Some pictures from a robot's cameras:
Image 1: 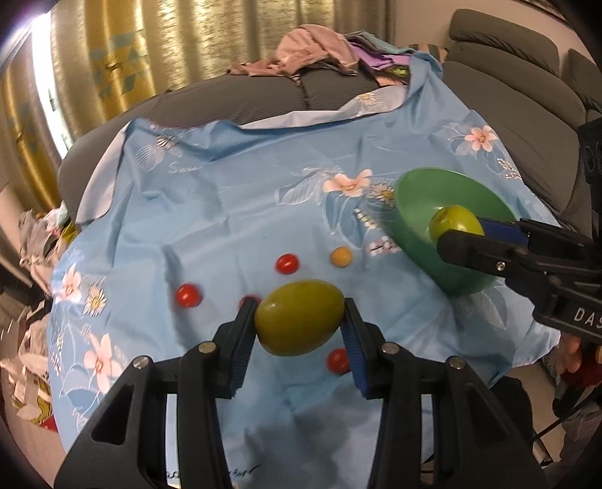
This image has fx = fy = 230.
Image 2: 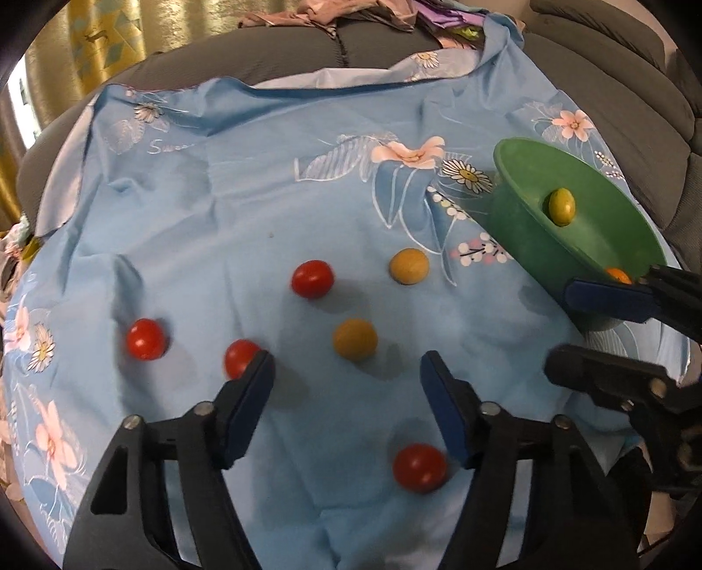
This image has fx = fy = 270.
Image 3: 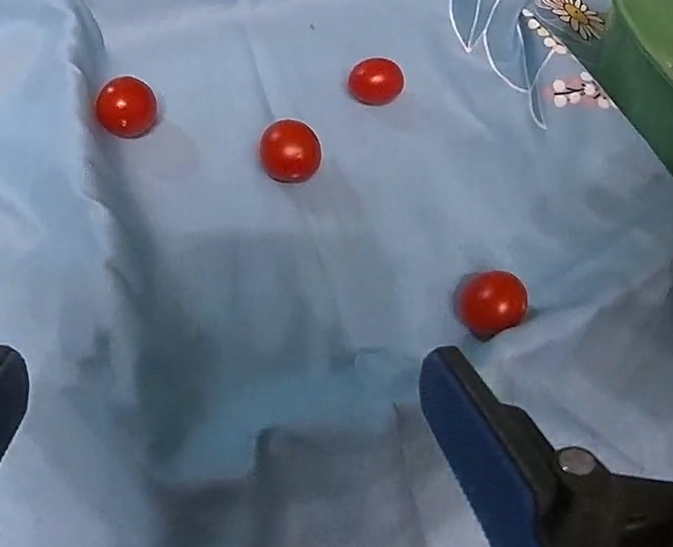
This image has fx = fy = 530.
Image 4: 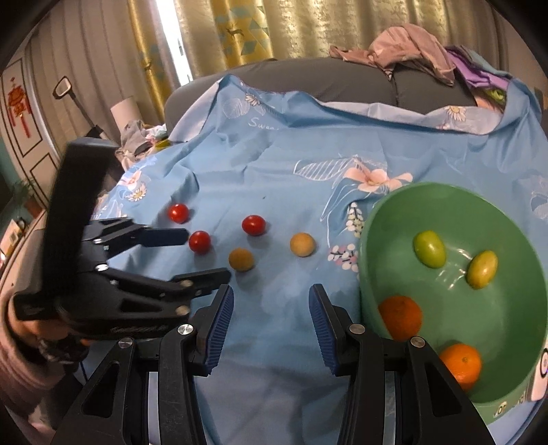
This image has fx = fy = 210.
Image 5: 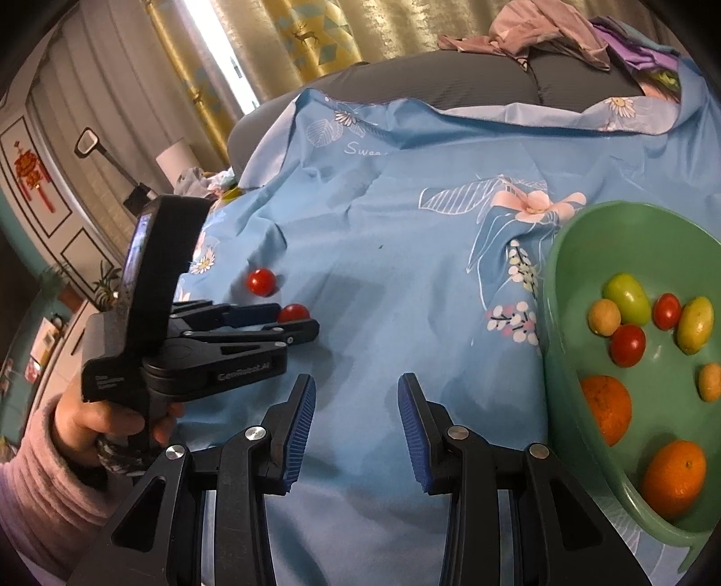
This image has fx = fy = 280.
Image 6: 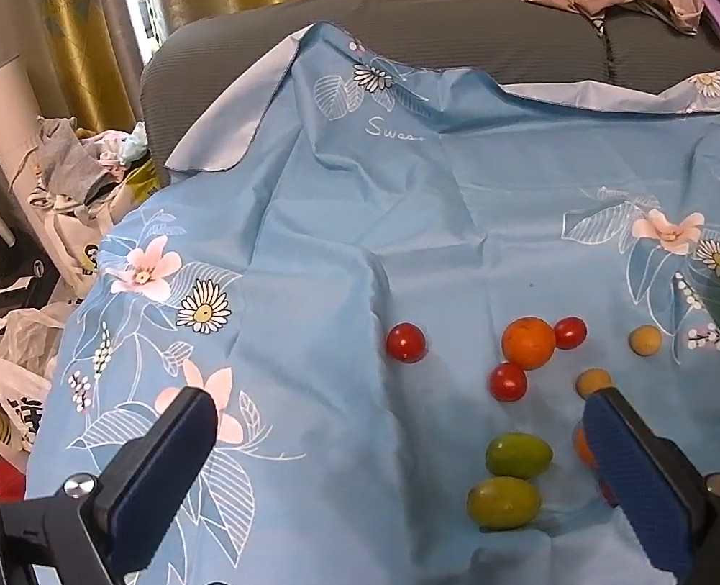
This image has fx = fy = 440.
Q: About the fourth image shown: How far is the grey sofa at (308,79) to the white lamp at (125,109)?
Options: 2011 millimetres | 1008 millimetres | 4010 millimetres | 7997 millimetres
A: 1008 millimetres
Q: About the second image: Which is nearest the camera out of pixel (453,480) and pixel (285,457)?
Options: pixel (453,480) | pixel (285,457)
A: pixel (453,480)
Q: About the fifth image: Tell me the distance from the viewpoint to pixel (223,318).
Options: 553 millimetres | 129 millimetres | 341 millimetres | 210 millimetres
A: 210 millimetres
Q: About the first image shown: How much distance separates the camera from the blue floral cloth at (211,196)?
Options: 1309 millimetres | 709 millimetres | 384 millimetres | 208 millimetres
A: 384 millimetres
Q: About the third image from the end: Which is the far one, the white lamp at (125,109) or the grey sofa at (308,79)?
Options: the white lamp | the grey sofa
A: the white lamp
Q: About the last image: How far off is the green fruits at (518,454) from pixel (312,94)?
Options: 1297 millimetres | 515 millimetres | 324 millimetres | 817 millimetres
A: 515 millimetres
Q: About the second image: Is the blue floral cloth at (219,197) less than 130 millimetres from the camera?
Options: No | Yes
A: No
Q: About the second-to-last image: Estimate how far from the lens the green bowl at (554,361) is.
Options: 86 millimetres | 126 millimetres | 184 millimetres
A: 86 millimetres
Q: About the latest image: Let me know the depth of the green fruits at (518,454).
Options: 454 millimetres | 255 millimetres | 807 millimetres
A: 255 millimetres
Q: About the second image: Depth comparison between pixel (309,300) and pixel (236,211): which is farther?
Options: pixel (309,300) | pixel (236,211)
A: pixel (236,211)
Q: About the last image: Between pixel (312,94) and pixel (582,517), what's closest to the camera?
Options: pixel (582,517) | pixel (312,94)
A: pixel (582,517)
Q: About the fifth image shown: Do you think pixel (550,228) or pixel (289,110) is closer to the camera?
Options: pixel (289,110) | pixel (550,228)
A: pixel (550,228)
